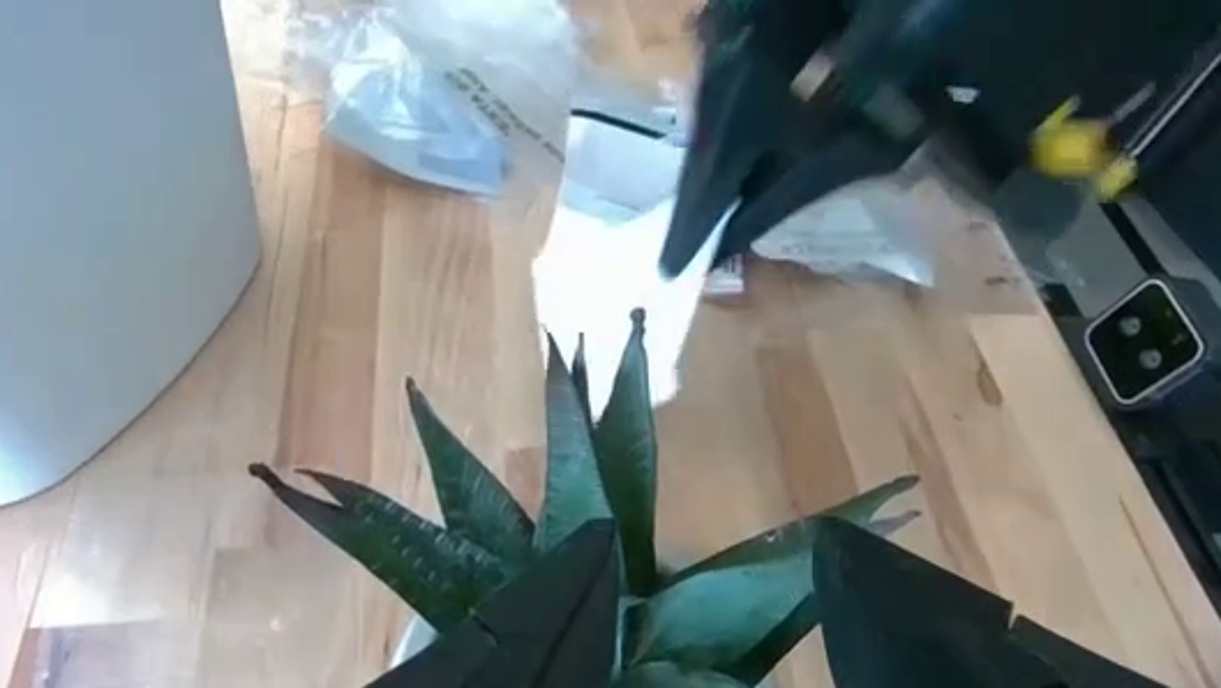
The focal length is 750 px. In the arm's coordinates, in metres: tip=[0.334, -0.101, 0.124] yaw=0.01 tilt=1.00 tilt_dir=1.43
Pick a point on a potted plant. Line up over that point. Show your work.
Potted plant: pixel (573, 481)
Spot straight below the gripper: (661, 632)
Error right in the picture ≈ -0.019 m
Error up in the picture ≈ 0.025 m
Picture right, in the arm's axes = (cos(yaw), sin(yaw)) = (cos(0.01), sin(0.01)) = (1.000, 0.010)
Picture up, in the arm's axes = (-sin(yaw), cos(yaw)) = (-0.010, 1.000)
Move = error right × picture right + error up × picture up = -0.019 × (1.000, 0.010) + 0.025 × (-0.010, 1.000) = (-0.019, 0.025) m
Target = tip + move = (0.334, -0.101) + (-0.019, 0.025) = (0.315, -0.076) m
Distance to move = √((-0.019)² + 0.025²) = 0.031 m
Lined up before the move (within 0.02 m)? 0.031 ≥ 0.02, so no
